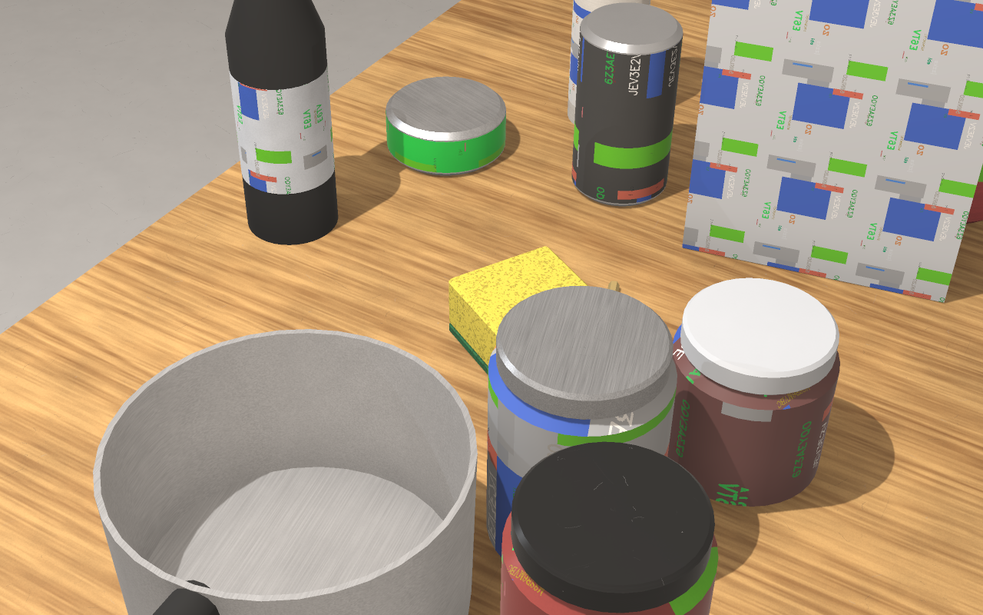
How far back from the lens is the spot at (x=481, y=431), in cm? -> 76.4
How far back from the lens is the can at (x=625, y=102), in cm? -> 88.1
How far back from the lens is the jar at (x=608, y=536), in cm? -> 50.9
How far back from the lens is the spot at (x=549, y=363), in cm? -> 61.4
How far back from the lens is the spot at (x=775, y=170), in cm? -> 84.1
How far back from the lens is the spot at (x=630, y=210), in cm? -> 93.3
